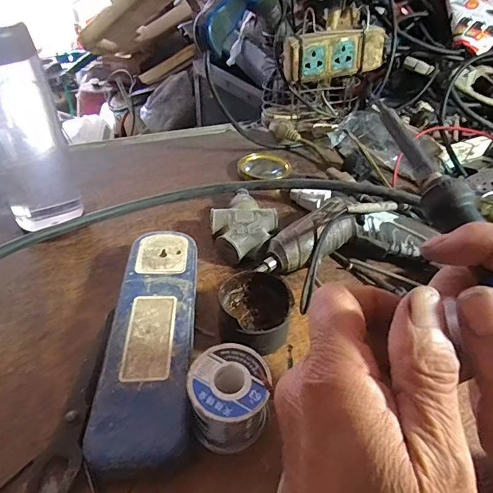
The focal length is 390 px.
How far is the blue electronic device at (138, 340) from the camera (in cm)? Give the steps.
Edges: (147, 233), (133, 474)
True size ≈ 18.8 cm
Apparent size = √((147 - 133)² + (474 - 233)²) = 241 px
Distance from the camera = focal length × true size / apparent size = 390 × 18.8 / 241 = 30.4 cm
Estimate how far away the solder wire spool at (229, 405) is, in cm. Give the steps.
Edges: (229, 343), (229, 454)
True size ≈ 7.3 cm
Apparent size = 454 - 343 = 111 px
Distance from the camera = focal length × true size / apparent size = 390 × 7.3 / 111 = 25.6 cm
